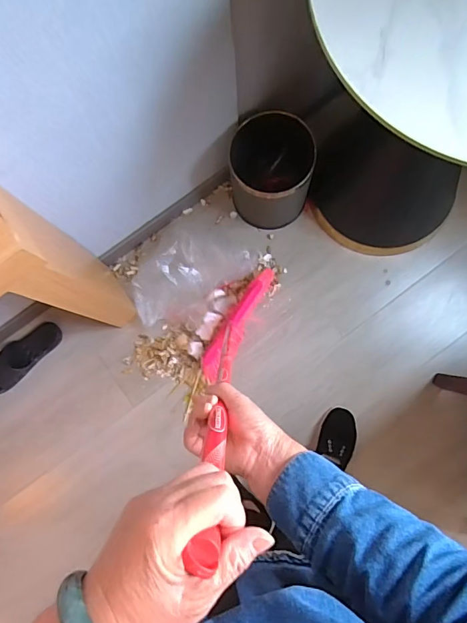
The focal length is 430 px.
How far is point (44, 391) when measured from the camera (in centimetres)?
126.7

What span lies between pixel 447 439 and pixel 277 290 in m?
0.58

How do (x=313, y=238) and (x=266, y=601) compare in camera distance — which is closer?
(x=266, y=601)

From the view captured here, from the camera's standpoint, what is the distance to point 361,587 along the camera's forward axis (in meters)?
0.34

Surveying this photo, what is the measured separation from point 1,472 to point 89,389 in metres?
0.38

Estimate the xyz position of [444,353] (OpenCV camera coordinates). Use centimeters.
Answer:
(54.8, 10.8, 112.4)

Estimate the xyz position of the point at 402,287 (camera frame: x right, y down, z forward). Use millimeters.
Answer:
(446, -64, 1144)

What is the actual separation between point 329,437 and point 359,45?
2.915 feet

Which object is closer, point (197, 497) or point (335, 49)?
point (197, 497)

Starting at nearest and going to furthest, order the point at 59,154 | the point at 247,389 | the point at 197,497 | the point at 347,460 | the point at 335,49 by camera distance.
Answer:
the point at 197,497
the point at 335,49
the point at 59,154
the point at 347,460
the point at 247,389

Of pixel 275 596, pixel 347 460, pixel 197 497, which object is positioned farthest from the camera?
pixel 347 460

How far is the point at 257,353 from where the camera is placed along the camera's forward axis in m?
1.21

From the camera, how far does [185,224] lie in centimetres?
120.6

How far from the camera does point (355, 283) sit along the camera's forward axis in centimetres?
116.4

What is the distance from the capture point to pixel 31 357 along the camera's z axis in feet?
4.11

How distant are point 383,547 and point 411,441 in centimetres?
89.8

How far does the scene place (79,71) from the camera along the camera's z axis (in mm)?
621

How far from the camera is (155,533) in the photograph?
245 millimetres

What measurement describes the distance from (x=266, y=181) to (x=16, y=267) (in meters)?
0.72

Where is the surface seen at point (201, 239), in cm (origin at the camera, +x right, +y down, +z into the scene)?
(-8.8, -19.5, 117.9)

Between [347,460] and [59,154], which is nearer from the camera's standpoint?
[59,154]

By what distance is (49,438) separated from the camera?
1290 mm

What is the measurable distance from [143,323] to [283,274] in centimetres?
41.1
